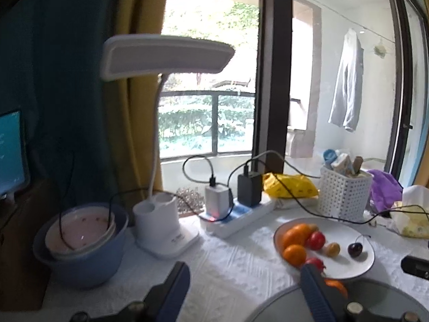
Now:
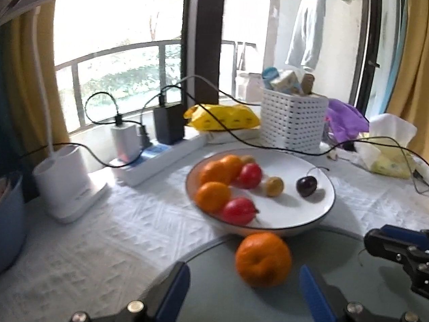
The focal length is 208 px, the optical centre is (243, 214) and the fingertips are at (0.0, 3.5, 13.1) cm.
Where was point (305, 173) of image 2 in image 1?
[354, 240]
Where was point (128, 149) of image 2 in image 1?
[220, 208]
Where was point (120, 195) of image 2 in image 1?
[212, 244]
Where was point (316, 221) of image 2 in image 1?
[362, 275]
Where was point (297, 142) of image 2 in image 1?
[347, 213]
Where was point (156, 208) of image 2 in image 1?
[247, 259]
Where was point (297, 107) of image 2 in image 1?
[350, 186]
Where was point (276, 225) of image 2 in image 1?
[335, 277]
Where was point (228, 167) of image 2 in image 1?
[302, 233]
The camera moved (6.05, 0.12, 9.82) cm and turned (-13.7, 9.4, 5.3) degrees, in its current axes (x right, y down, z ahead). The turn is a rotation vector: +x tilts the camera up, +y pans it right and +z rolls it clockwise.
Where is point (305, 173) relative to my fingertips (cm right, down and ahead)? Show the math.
Match in image 1: (354, 240)
Lens distortion: too large to triangulate
Depth ≈ 27.8 cm
Right of the camera ≈ 8.6 cm
Down from the camera ≈ -5.7 cm
Offset = (right, down, depth) - fingertips = (8.6, -5.7, 27.8) - (0.0, 3.5, 13.1) = (8.6, -9.2, 14.7) cm
Would closing now pinch that exact spot? no
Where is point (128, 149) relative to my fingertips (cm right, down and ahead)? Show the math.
Match in image 1: (220, 208)
Lens distortion: too large to triangulate
Depth ≈ 26.0 cm
Right of the camera ≈ -16.8 cm
Down from the camera ≈ -9.4 cm
Offset = (right, down, depth) - fingertips = (-16.8, -9.4, 26.0) - (0.0, 3.5, 13.1) = (-16.8, -12.9, 12.9) cm
Would closing now pinch that exact spot? no
